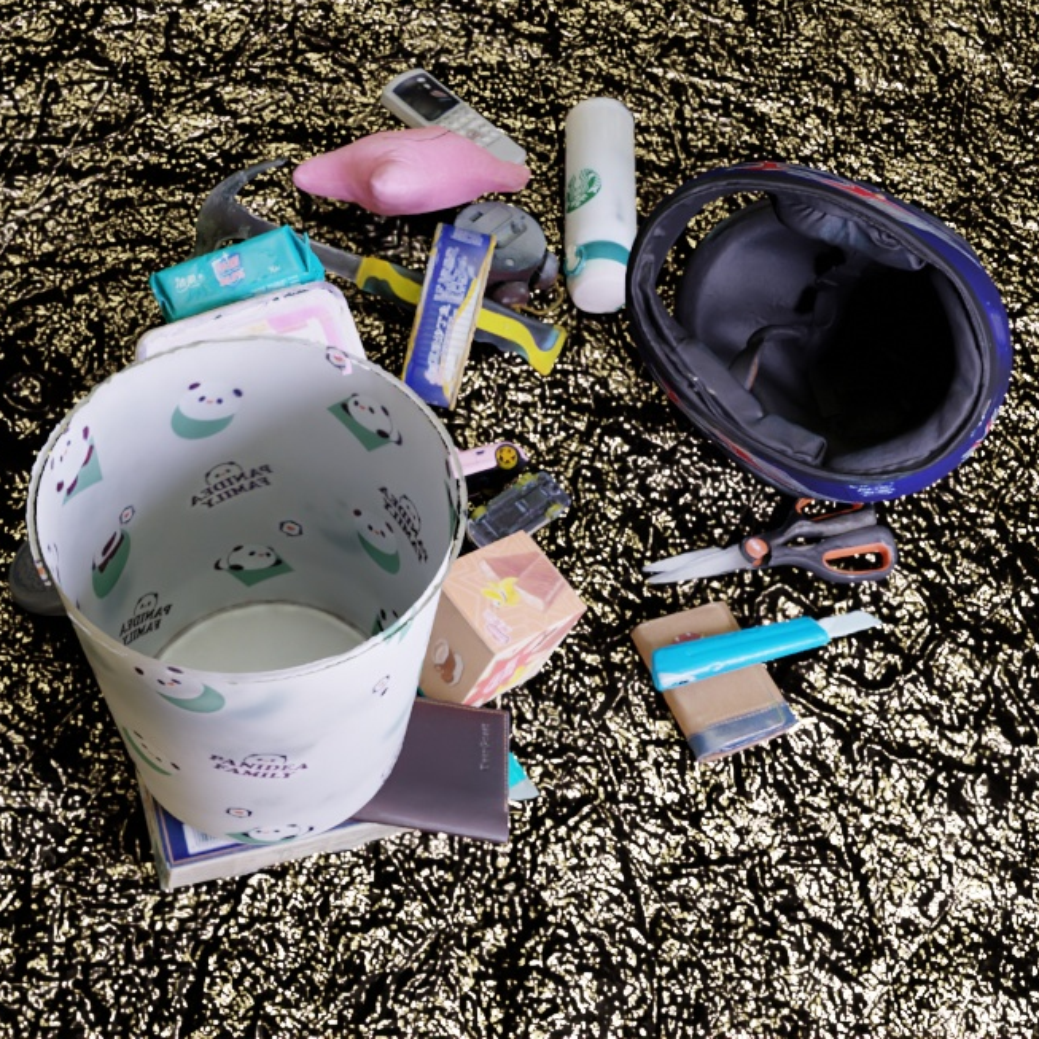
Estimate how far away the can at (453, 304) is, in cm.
118.7
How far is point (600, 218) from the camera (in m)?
1.304
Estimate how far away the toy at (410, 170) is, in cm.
128.7
